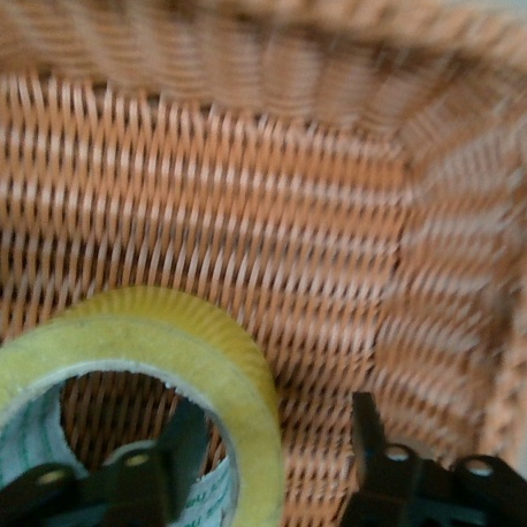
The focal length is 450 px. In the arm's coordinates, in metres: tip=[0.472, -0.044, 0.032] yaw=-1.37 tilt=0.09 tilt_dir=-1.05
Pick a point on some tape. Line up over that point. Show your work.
Tape: at (207, 343)
Spot straight below the gripper: (278, 414)
Error right in the picture ~ -0.022 m
Error up in the picture ~ 0.034 m
Picture right, in the arm's axes = (cos(yaw), sin(yaw)) = (cos(-1.37), sin(-1.37)) = (0.199, -0.980)
Picture up, in the arm's axes = (-sin(yaw), cos(yaw)) = (0.980, 0.199)
Move = error right * picture right + error up * picture up = -0.022 * (0.199, -0.980) + 0.034 * (0.980, 0.199) = (0.029, 0.028) m
New position = tip + move = (0.472, -0.044) + (0.029, 0.028) = (0.501, -0.016) m
Distance to move = sqrt(0.029**2 + 0.028**2) = 0.040 m
Lined up before the move (within 0.02 m)? 0.040 >= 0.02, so no
